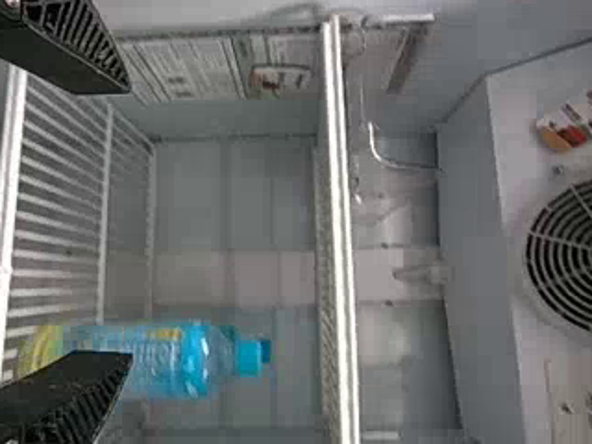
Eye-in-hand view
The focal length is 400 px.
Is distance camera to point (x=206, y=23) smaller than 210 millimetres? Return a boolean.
False
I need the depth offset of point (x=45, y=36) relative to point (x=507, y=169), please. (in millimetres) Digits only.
-337
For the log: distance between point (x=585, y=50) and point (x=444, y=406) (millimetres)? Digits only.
513
